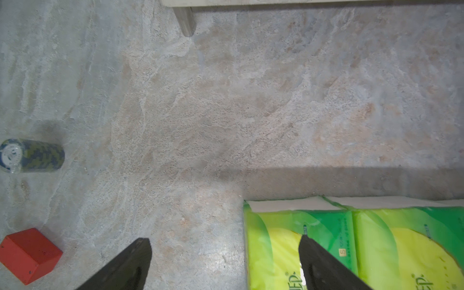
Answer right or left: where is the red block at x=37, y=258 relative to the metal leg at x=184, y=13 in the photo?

left

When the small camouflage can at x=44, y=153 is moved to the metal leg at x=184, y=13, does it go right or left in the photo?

right

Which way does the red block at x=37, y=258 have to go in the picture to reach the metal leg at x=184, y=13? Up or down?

up

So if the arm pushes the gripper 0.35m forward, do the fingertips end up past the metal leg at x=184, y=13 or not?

Yes

